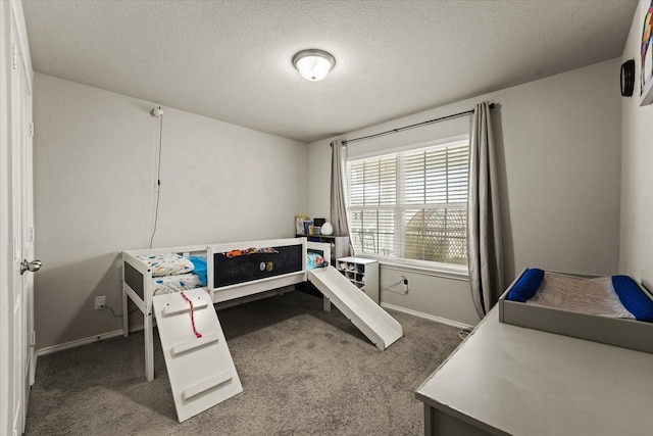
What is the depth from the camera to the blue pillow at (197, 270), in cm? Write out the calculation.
Edge pixels: (196, 255), (204, 285)
True span across the line of sight: about 28.2 cm
Span in pixels = sqrt((204 - 196)^2 + (285 - 255)^2) = 31 px
Focal length: about 270 px
Distance from the camera = focal length * true span / span in pixels = 270 * 28.2 / 31 = 245.6 cm
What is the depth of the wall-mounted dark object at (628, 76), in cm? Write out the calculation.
Edge pixels: (627, 59), (627, 97)
True span across the line of sight: about 23.6 cm
Span in pixels = 97 - 59 = 38 px
Distance from the camera = focal length * true span / span in pixels = 270 * 23.6 / 38 = 167.7 cm
